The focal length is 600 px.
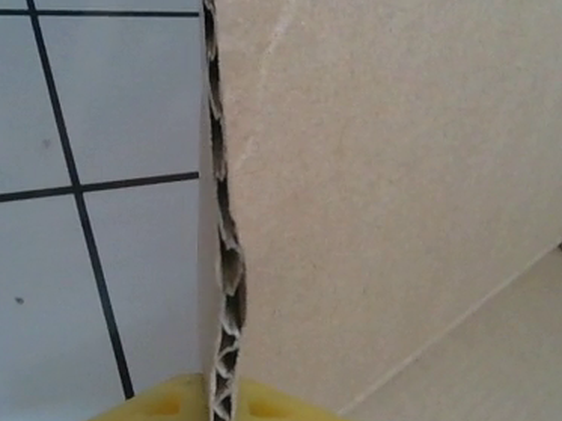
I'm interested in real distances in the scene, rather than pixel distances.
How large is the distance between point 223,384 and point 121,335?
0.165 meters

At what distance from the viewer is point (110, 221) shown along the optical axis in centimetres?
24.8

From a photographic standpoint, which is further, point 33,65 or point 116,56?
point 116,56

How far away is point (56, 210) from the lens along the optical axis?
238 mm

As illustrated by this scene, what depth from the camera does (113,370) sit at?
221 millimetres

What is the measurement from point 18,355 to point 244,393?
0.507ft

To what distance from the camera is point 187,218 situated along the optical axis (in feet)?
0.873

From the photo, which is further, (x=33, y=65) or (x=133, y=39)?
(x=133, y=39)

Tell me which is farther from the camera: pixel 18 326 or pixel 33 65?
pixel 33 65

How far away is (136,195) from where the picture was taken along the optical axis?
0.849 ft

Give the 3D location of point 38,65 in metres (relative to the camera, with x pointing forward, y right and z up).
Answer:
(0.266, -0.114, 0.068)

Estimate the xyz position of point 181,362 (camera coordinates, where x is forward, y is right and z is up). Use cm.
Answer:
(23.5, -4.0, -6.0)

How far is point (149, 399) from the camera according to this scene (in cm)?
8.3

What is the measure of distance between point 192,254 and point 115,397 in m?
0.069

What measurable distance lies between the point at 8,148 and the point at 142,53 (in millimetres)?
90

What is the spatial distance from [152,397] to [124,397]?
0.485 ft

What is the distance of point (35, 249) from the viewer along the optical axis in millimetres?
227

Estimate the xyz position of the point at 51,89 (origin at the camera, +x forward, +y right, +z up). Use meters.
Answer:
(0.263, -0.106, 0.056)

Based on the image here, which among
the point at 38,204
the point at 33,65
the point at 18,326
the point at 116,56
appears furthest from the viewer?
the point at 116,56

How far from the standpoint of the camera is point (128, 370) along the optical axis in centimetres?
22.4

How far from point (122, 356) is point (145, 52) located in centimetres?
15.6

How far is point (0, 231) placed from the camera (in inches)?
8.80

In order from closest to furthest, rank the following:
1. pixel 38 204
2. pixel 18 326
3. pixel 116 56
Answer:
1. pixel 18 326
2. pixel 38 204
3. pixel 116 56
